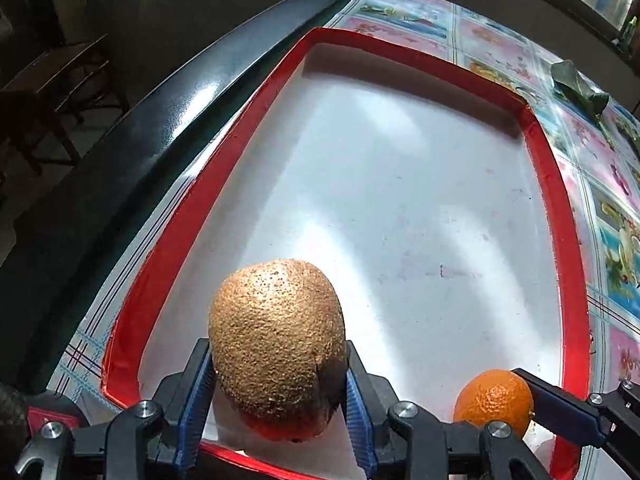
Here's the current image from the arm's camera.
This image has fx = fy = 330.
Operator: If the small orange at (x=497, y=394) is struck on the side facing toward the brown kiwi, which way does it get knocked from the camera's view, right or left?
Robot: Right
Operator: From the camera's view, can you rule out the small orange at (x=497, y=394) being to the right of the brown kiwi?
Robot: No
